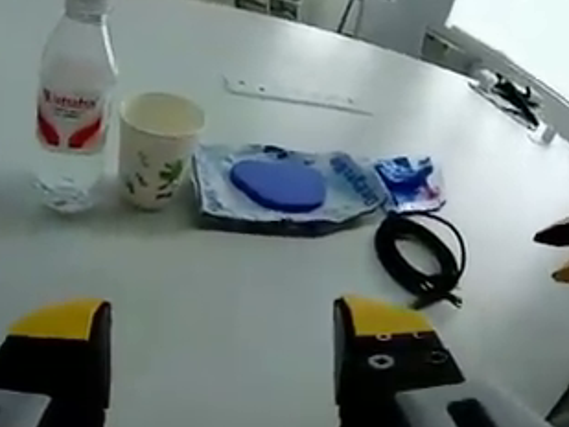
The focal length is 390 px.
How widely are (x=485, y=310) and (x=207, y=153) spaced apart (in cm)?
34.5

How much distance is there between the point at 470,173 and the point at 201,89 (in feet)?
1.614

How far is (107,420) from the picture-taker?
18.1 centimetres

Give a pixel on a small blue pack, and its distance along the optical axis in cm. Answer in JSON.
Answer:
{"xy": [409, 181], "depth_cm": 49.5}

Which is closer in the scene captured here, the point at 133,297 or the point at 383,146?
the point at 133,297

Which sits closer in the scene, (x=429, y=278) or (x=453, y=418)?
(x=453, y=418)

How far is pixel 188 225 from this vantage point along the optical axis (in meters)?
0.320

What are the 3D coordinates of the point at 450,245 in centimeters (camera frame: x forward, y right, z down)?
(44.6, 20.2, 4.6)

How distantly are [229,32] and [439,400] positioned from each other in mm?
860

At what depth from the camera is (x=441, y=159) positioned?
0.651 m

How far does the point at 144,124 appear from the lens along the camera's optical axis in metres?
0.298

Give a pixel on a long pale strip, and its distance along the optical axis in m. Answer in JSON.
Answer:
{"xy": [299, 92], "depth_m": 0.647}

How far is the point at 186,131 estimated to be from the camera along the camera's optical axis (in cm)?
31.1

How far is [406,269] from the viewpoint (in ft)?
1.184

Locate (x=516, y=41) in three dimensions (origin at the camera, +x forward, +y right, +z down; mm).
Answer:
(2264, 1748, -1114)

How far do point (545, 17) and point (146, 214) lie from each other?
2917 millimetres

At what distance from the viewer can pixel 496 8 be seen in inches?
91.70

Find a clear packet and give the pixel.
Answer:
(280,188)

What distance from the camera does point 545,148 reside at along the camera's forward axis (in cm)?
116.1

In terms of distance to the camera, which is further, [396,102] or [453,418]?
[396,102]
